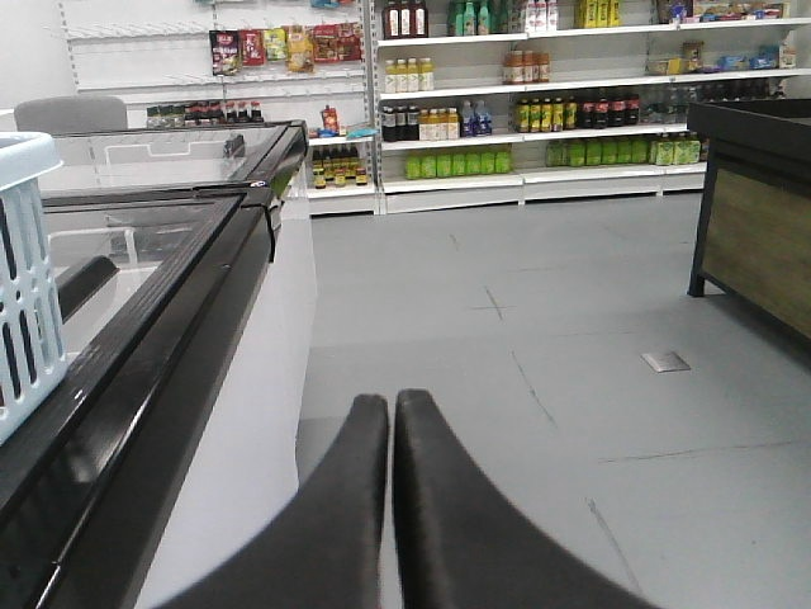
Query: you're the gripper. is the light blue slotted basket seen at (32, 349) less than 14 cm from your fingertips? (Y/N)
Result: N
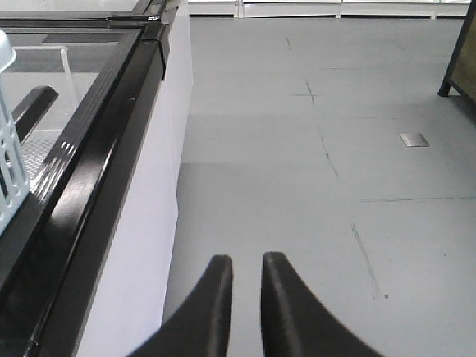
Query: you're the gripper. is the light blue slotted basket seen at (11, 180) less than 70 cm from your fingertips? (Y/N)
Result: Y
